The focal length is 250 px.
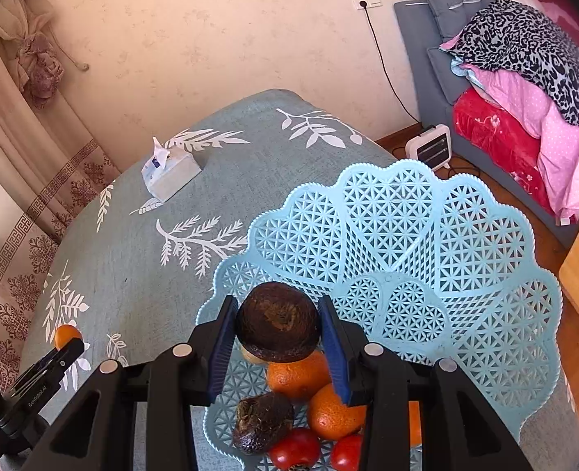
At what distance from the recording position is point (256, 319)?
0.108 meters

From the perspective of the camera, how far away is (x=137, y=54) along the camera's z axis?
0.762 metres

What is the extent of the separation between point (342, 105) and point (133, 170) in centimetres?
110.7

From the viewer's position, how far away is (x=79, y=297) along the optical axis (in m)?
0.333

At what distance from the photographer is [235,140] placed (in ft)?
1.459

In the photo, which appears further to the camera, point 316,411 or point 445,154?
point 445,154

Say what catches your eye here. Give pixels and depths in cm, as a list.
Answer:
- light-blue lattice basket (421,266): 16.2 cm
- small heater (428,146): 108.3 cm
- dark brown fruit (277,321): 10.7 cm

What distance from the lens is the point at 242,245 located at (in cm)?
26.6

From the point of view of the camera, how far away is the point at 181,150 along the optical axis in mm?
407

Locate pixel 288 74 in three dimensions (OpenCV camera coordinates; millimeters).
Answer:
(5, -778, 1050)

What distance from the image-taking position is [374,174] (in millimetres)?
168

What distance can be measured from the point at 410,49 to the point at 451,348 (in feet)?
5.044

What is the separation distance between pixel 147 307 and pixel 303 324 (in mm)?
238

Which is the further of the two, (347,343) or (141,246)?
(141,246)

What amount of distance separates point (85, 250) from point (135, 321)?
1.092 ft

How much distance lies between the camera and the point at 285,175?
310mm

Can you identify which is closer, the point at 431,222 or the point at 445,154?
the point at 431,222

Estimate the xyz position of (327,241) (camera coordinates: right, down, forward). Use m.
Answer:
(0.029, 0.004, 0.194)
